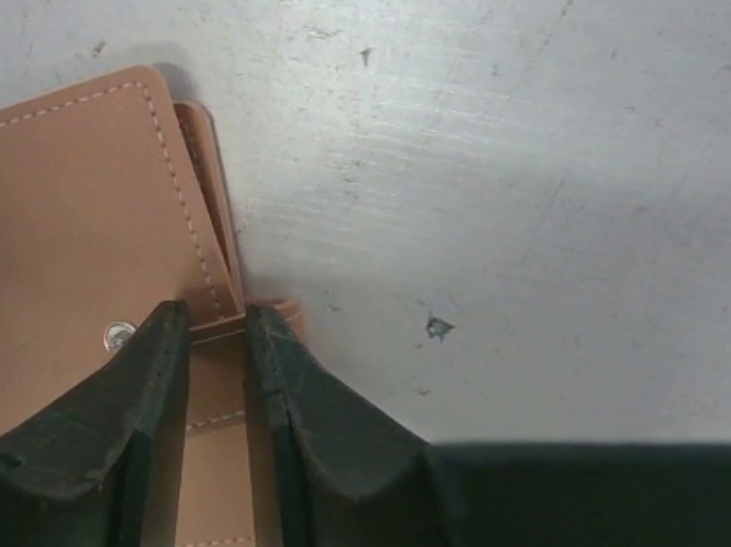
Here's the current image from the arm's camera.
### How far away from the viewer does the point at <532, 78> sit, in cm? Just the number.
13

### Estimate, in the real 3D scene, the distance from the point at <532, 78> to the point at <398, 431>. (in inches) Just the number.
3

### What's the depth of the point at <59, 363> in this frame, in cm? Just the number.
16

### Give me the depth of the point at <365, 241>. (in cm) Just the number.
15

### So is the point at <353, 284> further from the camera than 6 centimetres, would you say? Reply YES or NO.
YES

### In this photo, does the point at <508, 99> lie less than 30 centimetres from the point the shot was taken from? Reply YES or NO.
YES

